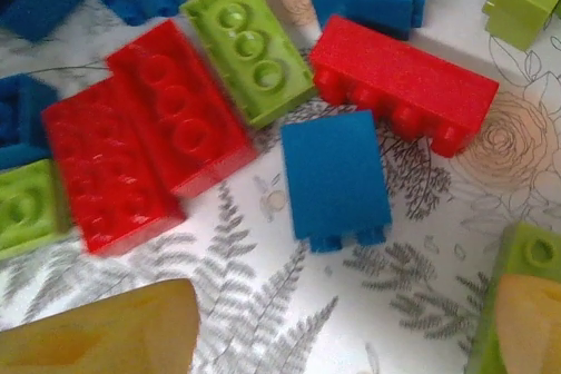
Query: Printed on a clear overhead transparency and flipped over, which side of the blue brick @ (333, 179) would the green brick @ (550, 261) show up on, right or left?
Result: left
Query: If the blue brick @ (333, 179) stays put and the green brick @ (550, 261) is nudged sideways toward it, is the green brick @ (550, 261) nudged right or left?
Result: left
